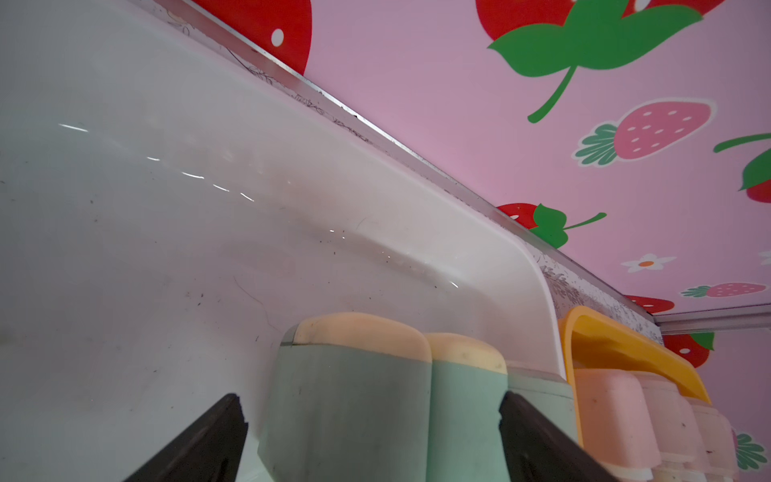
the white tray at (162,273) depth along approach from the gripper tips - 61 mm.
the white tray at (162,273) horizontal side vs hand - Left.
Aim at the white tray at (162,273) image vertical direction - Up.
